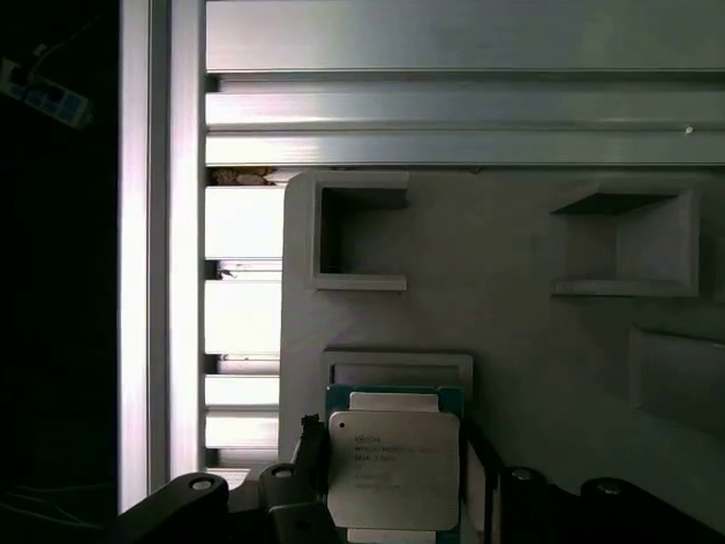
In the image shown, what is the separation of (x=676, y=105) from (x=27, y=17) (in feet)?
4.30

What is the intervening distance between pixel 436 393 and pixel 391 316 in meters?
0.04

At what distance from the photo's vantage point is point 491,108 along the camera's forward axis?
0.19 m

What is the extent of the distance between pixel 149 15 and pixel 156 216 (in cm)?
8.6

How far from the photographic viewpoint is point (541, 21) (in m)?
0.19

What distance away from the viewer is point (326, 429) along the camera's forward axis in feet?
0.49

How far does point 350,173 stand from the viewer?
148 mm

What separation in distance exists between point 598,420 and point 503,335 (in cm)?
5.1

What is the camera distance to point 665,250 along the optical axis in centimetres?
15.2

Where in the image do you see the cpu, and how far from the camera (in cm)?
(393, 467), 14.4 cm

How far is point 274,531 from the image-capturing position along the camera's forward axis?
0.272 feet

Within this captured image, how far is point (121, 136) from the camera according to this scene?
194mm

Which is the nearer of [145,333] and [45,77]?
[145,333]

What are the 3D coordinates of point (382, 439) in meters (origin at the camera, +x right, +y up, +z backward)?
(0.006, -0.054, -0.145)

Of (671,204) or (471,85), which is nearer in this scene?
(671,204)

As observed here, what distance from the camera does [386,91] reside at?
0.638ft

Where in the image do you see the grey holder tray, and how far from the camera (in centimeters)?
(537,377), 18.2 centimeters

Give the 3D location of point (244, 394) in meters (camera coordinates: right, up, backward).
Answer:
(-0.050, -0.052, -0.191)
